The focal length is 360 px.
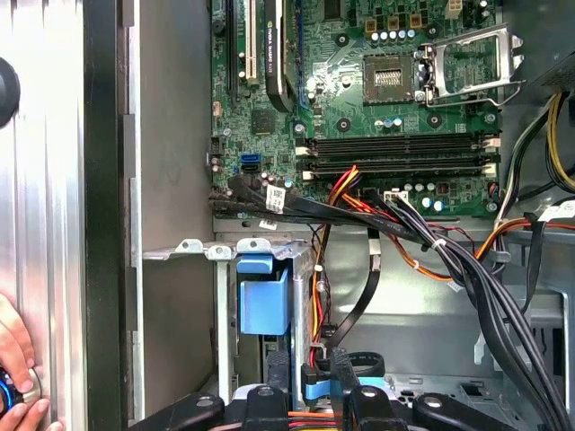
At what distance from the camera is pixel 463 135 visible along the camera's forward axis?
0.285 meters

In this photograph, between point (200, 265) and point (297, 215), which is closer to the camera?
point (297, 215)

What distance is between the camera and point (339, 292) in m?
0.324

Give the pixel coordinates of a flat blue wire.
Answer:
[314,387]

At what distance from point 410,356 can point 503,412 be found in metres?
0.077

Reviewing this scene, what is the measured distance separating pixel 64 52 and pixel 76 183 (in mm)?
140

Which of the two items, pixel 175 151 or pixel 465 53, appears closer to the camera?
pixel 175 151

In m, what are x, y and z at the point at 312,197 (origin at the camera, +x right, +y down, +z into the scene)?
(0.023, -0.019, 0.312)

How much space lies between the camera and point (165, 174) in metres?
0.245

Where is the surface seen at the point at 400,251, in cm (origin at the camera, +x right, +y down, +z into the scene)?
(9.2, 2.6, 28.6)

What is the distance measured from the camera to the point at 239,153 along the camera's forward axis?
323 millimetres

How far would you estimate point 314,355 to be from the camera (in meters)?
0.238

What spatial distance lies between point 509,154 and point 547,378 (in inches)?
7.09

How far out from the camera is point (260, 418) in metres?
0.094

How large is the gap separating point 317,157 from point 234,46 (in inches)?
5.05

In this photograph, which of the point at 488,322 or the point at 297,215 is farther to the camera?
the point at 297,215

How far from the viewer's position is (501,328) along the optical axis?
193mm

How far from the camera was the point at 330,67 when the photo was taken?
12.22 inches
